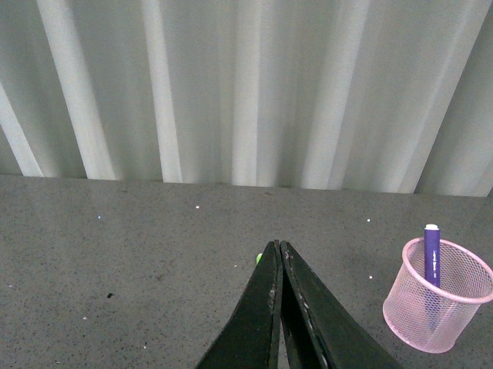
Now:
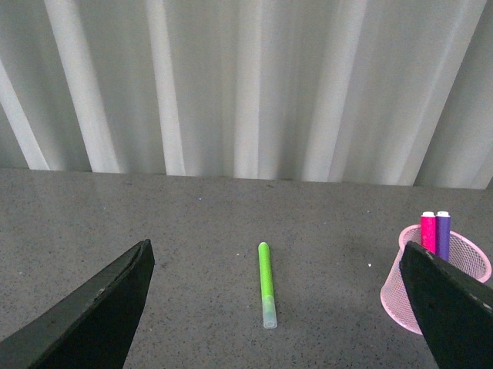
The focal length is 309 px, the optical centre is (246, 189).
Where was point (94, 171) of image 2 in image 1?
[89, 177]
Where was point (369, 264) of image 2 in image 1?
[370, 276]
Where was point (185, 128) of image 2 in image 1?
[182, 135]
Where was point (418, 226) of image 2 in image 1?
[421, 239]
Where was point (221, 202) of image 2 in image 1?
[218, 210]
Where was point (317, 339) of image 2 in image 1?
hidden
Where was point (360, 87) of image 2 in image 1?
[360, 93]
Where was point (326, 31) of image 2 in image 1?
[327, 36]
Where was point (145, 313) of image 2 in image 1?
[139, 329]
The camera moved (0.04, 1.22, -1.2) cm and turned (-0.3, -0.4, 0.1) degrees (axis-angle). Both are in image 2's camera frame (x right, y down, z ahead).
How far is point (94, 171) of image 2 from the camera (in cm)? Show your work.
Same point in image 1: (89, 177)
Lens distortion: small
Without the rotation = (89, 177) rotated by (0.3, 0.4, -0.1) degrees = (92, 176)
Parallax in y = 176 - 171 = 5 px, too small to triangulate
Depth by eye ~ 67.1 cm
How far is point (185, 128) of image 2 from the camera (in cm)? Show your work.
Same point in image 1: (182, 135)
Lens distortion: small
Without the rotation = (182, 135) rotated by (0.3, 0.4, -0.1) degrees = (184, 134)
Parallax in y = 134 - 128 = 6 px, too small to triangulate
Depth by eye ~ 59.5 cm
